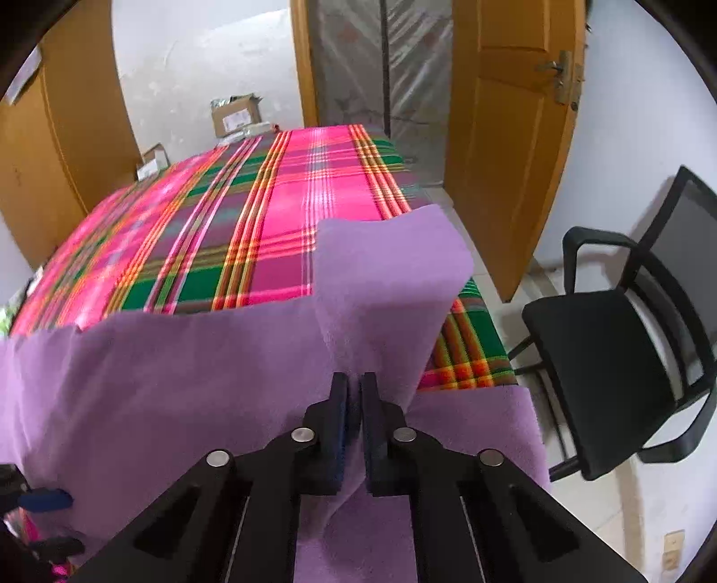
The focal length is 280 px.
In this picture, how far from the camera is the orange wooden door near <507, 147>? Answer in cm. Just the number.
82.2
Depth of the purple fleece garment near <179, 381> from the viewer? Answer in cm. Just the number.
13.6
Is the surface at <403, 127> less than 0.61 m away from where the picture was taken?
No
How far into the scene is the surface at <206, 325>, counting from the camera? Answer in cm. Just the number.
16.6
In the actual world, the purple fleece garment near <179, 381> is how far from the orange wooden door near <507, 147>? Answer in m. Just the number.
1.178
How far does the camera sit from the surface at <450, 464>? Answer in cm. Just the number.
6.7
